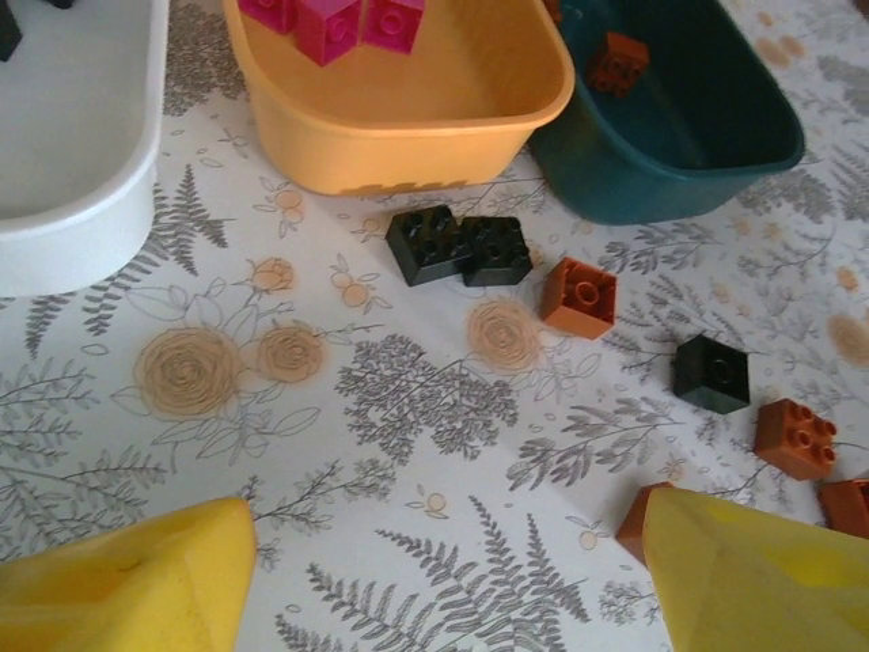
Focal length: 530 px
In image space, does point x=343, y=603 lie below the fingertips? yes
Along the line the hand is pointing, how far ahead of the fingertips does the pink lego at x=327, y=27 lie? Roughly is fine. approximately 26 cm
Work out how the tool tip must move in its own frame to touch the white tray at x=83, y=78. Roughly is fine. left: 18 cm / up: 7 cm / forward: 21 cm
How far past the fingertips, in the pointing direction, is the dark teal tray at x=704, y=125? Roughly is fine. approximately 33 cm
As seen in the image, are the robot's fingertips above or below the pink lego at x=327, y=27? below
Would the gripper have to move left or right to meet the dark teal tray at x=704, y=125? right
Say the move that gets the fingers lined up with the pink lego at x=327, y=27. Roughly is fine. left: 6 cm / up: 9 cm
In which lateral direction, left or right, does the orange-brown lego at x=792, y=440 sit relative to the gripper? right
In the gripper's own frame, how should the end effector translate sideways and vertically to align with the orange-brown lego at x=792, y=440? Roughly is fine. right: 18 cm / down: 10 cm
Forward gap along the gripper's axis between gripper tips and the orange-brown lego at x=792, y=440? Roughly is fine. approximately 15 cm
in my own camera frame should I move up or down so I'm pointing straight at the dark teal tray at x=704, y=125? up
